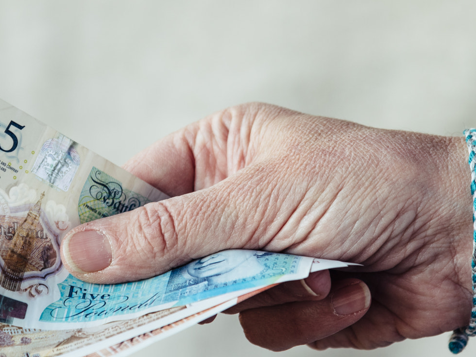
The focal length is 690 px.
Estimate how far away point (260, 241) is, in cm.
21.0
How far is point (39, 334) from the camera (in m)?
0.208
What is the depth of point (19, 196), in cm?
21.9
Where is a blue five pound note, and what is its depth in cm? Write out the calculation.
Position in the image: (169, 286)
Opposite edges: (42, 312), (302, 258)
Size in the image = sqrt((302 - 42)**2 + (312 - 258)**2) = 266 px
Real size ~ 7.9 cm
Distance from the camera = focal length * real size / size in the image = 690 * 7.9 / 266 = 20.5 cm
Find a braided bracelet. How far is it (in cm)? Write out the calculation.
Position in the image: (475, 257)
Opposite edges: (457, 352), (475, 128)
Size in the image = sqrt((475 - 457)**2 + (352 - 128)**2) = 225 px
Real size ~ 6.9 cm
Distance from the camera = focal length * real size / size in the image = 690 * 6.9 / 225 = 21.2 cm
